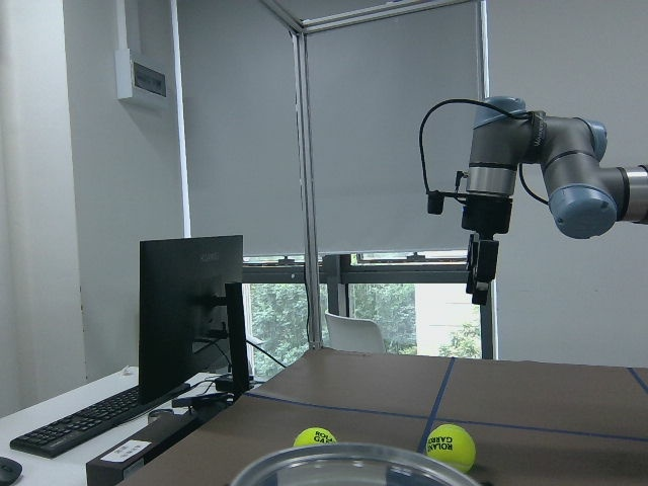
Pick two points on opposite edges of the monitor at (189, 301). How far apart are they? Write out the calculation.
Actual size ≈ 30.9 cm
Edges: (187, 238), (193, 375)
Size in the image = √((193 − 187)² + (375 − 238)²) = 137 px
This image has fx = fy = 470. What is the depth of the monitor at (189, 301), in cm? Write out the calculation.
Depth = focal length × actual size / size in the image = 470 × 30.9 / 137 = 106.0 cm
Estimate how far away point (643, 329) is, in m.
2.012
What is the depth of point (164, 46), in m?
2.645
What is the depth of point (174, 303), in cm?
98.3
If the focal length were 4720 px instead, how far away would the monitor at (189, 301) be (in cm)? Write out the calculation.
Depth = focal length × actual size / size in the image = 4720 × 30.9 / 137 = 1064.6 cm
